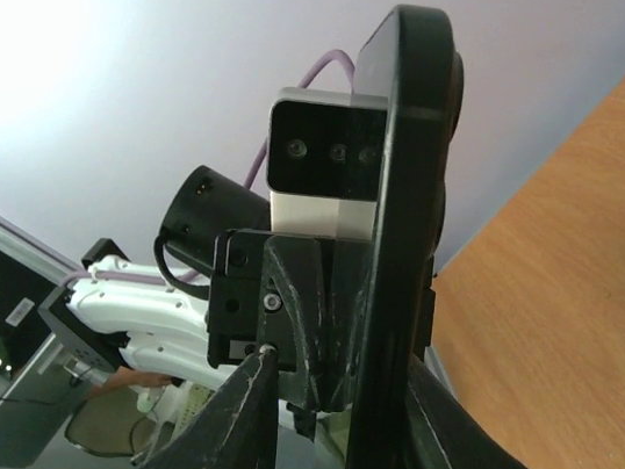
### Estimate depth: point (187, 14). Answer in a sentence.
Point (187, 14) sits about 616 mm away.

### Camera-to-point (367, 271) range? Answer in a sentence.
That's 75 mm.

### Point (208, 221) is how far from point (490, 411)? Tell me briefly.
approx 344 mm

